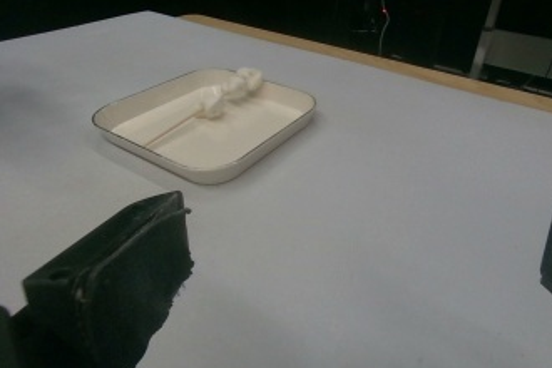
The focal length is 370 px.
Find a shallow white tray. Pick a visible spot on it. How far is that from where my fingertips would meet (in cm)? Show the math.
Where the fingertips would meet: pixel (356, 206), depth: about 11.2 cm
Shallow white tray: pixel (208, 149), depth: about 29.6 cm
Forward = object depth - fingertip depth = 29.6 - 11.2 = 18.4 cm
Right of the fingertips: about -10.6 cm
Down from the fingertips: about -3.6 cm
Straight-line distance = sqrt(forward^2 + right^2 + down^2) = sqrt(18.4^2 + (-10.6)^2 + (-3.6)^2) = 21.5 cm
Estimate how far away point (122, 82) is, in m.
0.396
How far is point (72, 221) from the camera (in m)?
0.230
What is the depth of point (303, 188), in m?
0.266
